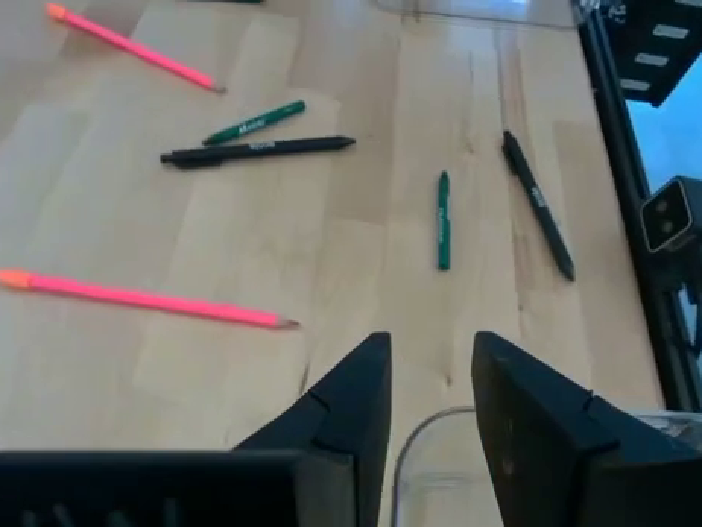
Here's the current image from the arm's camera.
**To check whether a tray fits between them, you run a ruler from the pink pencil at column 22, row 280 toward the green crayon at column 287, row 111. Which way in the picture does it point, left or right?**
right

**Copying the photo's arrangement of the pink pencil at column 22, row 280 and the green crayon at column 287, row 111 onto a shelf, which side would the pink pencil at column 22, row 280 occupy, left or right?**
left

